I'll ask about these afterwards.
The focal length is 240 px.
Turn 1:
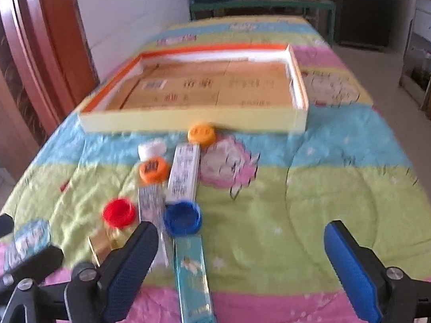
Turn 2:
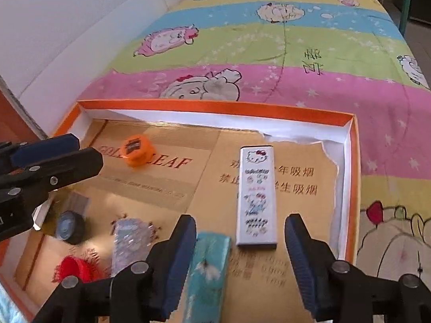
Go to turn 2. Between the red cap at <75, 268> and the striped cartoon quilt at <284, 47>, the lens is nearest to the red cap.
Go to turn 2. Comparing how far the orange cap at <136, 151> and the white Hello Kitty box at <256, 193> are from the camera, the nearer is the white Hello Kitty box.
